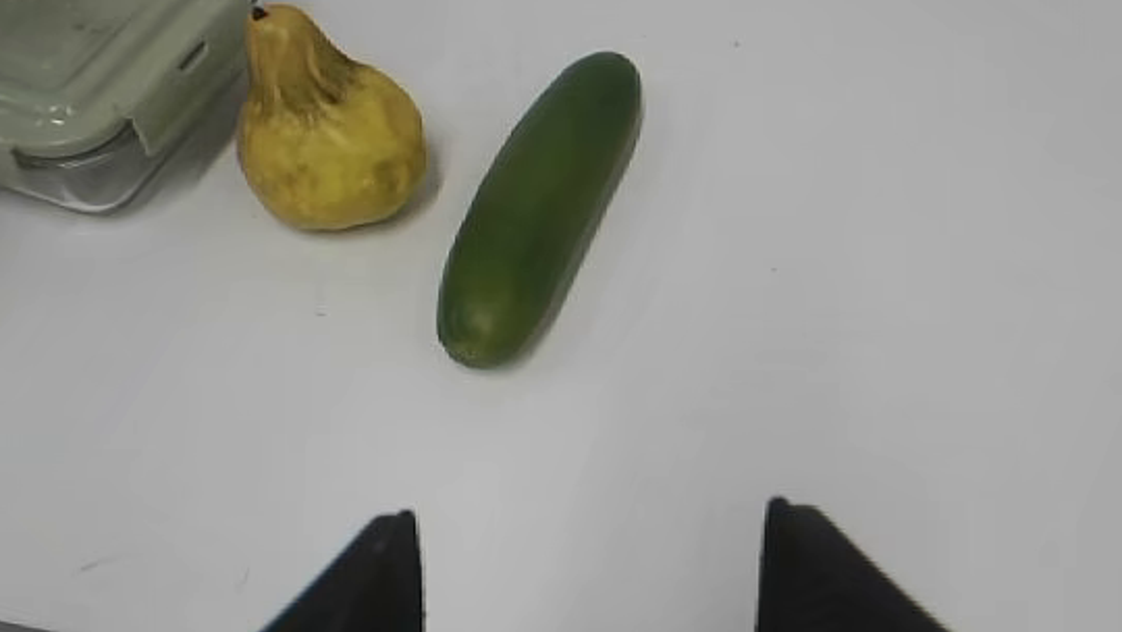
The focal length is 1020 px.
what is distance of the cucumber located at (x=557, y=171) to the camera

~41.4 cm

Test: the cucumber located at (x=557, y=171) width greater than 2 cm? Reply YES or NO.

YES

